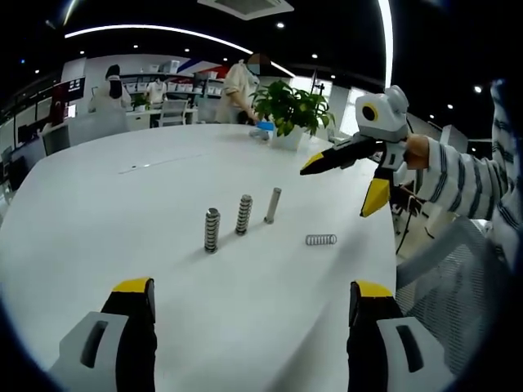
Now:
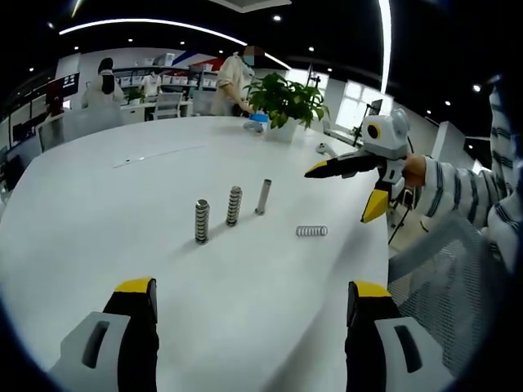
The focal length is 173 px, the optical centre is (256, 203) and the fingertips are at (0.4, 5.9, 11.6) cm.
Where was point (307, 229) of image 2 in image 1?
[317, 238]
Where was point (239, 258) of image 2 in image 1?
[249, 267]
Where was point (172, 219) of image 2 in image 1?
[179, 227]
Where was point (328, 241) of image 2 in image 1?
[337, 249]
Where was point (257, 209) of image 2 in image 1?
[266, 218]
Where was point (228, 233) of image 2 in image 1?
[237, 242]
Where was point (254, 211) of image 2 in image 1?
[263, 219]
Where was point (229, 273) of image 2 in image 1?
[238, 282]
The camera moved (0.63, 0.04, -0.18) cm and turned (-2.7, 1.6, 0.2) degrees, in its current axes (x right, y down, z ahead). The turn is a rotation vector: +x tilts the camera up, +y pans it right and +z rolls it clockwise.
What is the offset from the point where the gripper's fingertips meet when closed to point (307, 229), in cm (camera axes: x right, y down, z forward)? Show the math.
Match in image 1: (317, 238)
Lens distortion: small
Without the rotation = (317, 238) rotated by (2.7, -1.6, -0.2) degrees = (311, 229)
Parallax in x = 311 - 307 = 4 px, too small to triangulate
Depth ~ 25.8 cm
Right of the camera ~ 7.9 cm
Down from the camera ~ 4.1 cm
Offset = (right, down, depth) - fingertips = (7.9, 4.1, 25.8) - (0.4, 5.9, 11.6) = (7.5, -1.8, 14.2) cm
Between the fingers? no
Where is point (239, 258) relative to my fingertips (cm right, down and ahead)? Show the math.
Match in image 1: (249, 267)
Lens distortion: small
Without the rotation = (249, 267) rotated by (2.7, -1.6, -0.2) degrees = (245, 258)
Parallax in x = 245 - 239 = 6 px, too small to triangulate
Depth ~ 19.8 cm
Right of the camera ~ -2.0 cm
Down from the camera ~ 6.6 cm
Offset = (right, down, depth) - fingertips = (-2.0, 6.6, 19.8) - (0.4, 5.9, 11.6) = (-2.4, 0.7, 8.2) cm
Between the fingers? no
